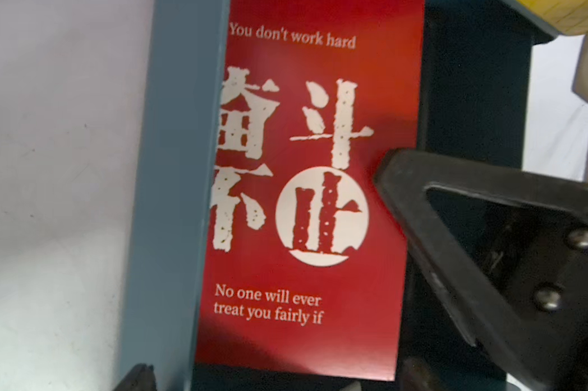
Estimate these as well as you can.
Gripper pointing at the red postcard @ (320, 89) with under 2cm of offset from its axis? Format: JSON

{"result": false}

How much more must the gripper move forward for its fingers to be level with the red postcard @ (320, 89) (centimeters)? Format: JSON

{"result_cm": 8.5}

